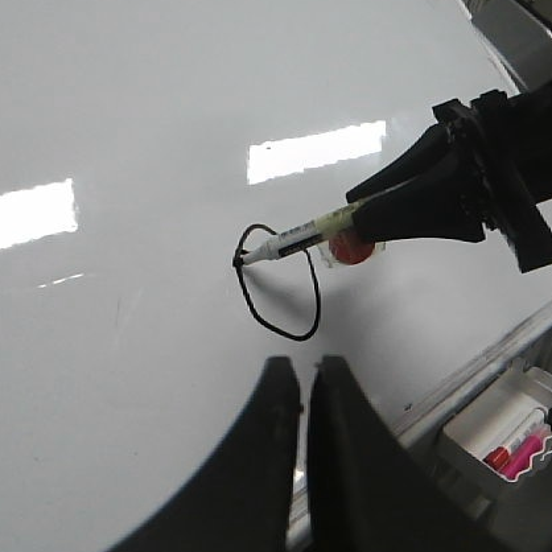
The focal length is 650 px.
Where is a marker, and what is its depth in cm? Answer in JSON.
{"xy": [324, 227], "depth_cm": 37.2}
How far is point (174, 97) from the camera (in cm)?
43.4
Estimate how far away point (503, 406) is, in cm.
76.1
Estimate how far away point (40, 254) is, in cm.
31.2
